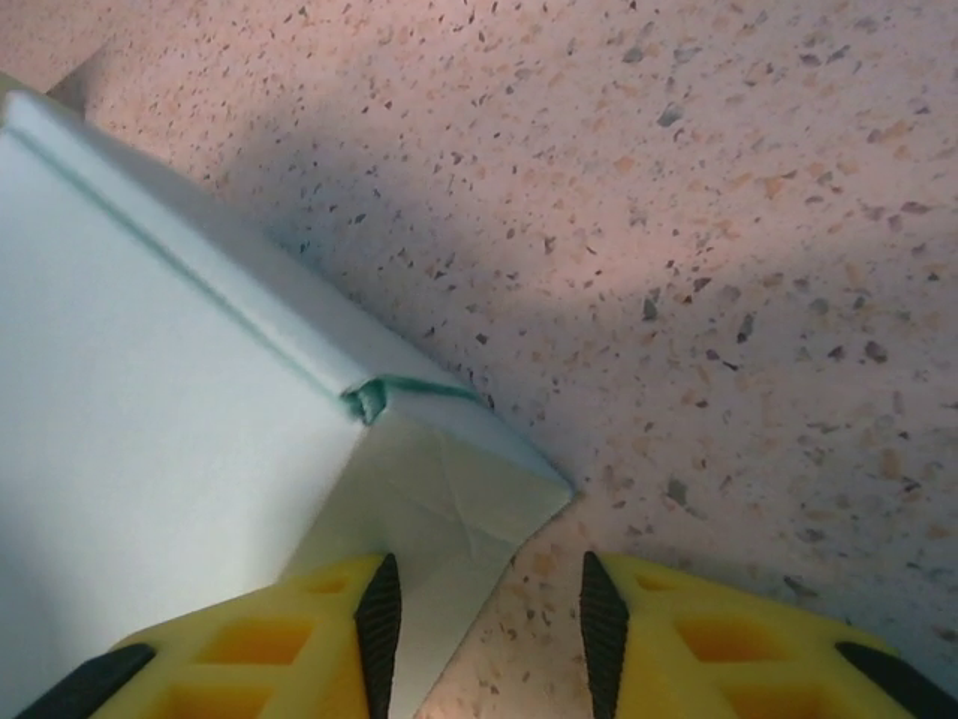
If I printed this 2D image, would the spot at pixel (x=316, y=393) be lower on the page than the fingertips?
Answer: no
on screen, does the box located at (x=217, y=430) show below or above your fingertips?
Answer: above
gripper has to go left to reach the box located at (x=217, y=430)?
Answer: yes
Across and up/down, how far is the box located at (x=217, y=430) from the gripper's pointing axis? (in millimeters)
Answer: 41 millimeters to the left and 24 millimeters up
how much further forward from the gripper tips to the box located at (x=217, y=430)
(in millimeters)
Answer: 7 millimeters
